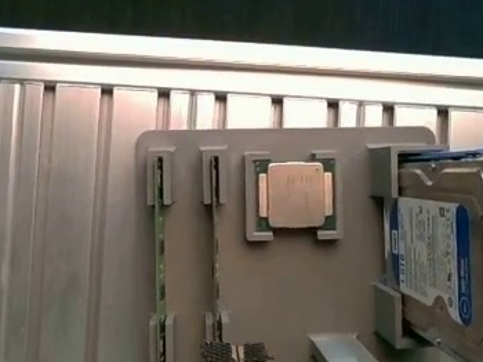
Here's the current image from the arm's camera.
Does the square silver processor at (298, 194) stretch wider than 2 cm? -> Yes
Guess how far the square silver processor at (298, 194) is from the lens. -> Roughly 36.1 cm from the viewpoint.
